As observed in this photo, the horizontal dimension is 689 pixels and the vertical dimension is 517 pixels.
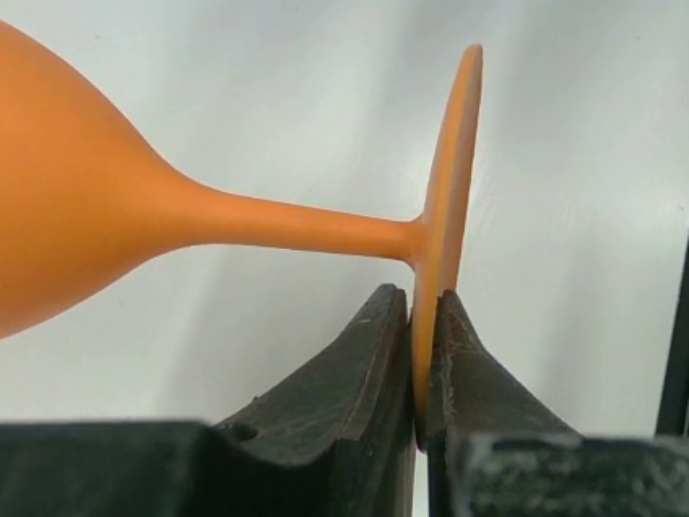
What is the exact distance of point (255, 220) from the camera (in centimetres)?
13.7

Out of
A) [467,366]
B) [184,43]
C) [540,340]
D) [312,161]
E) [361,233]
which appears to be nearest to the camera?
[467,366]

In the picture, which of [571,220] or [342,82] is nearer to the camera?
[571,220]

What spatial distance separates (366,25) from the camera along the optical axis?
44.6cm

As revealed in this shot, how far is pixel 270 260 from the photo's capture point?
387mm

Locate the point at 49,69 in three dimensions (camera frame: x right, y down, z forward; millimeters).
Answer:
(-55, -36, 139)

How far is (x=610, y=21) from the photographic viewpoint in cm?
42.6

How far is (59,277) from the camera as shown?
136mm

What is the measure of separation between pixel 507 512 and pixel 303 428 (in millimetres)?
49

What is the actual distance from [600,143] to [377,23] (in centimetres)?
16.2

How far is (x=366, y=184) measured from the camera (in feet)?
1.307

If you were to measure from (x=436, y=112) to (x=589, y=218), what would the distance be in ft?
0.359

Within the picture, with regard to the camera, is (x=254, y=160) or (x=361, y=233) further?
(x=254, y=160)

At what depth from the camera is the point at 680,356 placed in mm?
336

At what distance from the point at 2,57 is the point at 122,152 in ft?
0.086

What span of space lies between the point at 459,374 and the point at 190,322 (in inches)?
11.75

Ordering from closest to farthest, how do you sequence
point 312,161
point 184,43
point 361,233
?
point 361,233
point 312,161
point 184,43

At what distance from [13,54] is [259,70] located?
31.5cm

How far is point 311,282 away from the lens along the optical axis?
379mm

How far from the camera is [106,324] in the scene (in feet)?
1.261

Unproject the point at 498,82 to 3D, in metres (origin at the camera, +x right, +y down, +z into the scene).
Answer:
(0.093, -0.107, 0.416)

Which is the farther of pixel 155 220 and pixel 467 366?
pixel 155 220

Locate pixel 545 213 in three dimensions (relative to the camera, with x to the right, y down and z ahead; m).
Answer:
(0.111, -0.024, 0.377)
